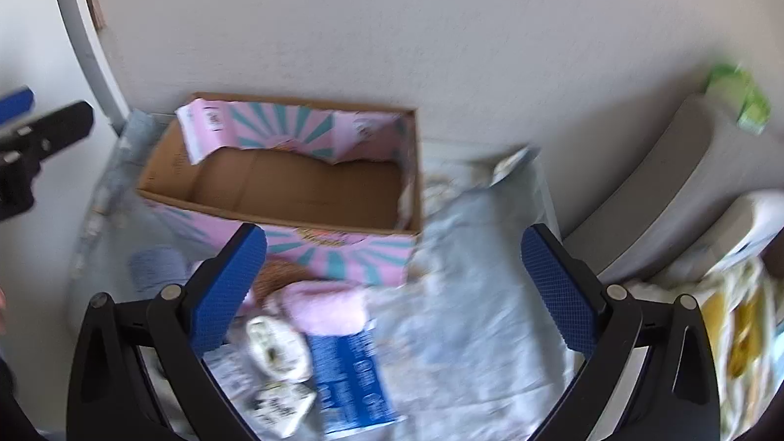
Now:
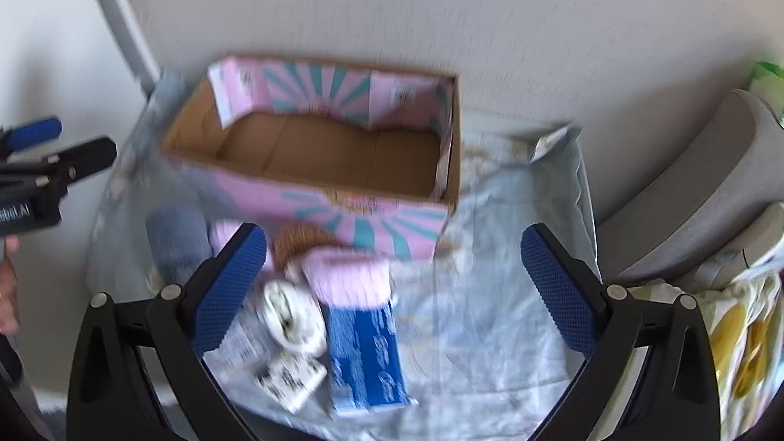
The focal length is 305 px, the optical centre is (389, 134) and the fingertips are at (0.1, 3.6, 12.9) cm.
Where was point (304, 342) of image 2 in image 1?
[290, 370]
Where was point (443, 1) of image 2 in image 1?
[399, 38]
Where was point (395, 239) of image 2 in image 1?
[367, 268]
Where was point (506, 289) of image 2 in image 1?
[478, 307]
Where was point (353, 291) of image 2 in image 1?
[332, 320]
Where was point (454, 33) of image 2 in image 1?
[411, 68]
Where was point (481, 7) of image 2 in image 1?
[436, 42]
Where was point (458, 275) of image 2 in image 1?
[429, 298]
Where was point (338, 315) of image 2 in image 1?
[320, 343]
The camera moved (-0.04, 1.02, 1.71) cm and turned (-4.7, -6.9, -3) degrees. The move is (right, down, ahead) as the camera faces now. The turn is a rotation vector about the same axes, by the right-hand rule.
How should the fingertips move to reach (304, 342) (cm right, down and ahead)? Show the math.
In image 1: (290, 370)
Lens distortion: too large to triangulate
Depth by eye ≈ 22.7 cm
Right of the camera ≈ -7.9 cm
Down from the camera ≈ 19.4 cm
From the fingertips = (right, down, depth) - fingertips = (-7.9, 19.4, 22.7) - (0.1, 3.6, 12.9) = (-8.0, 15.8, 9.8) cm
Between the fingers? no
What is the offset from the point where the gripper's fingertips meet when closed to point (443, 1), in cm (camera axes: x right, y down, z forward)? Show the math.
In image 1: (399, 38)
Lens distortion: small
Corrected for the turn = (399, 38) rotated by (4.7, 6.9, 3) degrees = (443, 10)
Shift in y = 10 - 1 = 9 px, too small to triangulate
Depth by eye ≈ 30.5 cm
Right of the camera ≈ 5.8 cm
Down from the camera ≈ -14.5 cm
From the fingertips = (right, down, depth) - fingertips = (5.8, -14.5, 30.5) - (0.1, 3.6, 12.9) = (5.7, -18.1, 17.6) cm
Between the fingers? no
